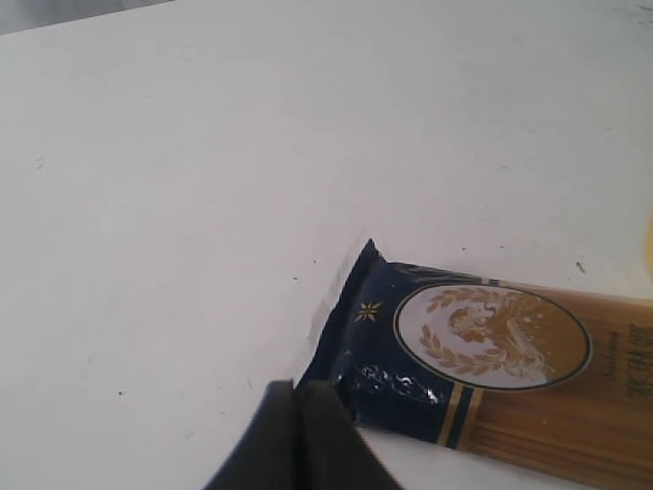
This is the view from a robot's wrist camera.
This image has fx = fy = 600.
The approach-axis offset between the TCP and the spaghetti pack near x=487, y=364 is 10 cm.
The spaghetti pack near x=487, y=364 lies to the gripper's right.
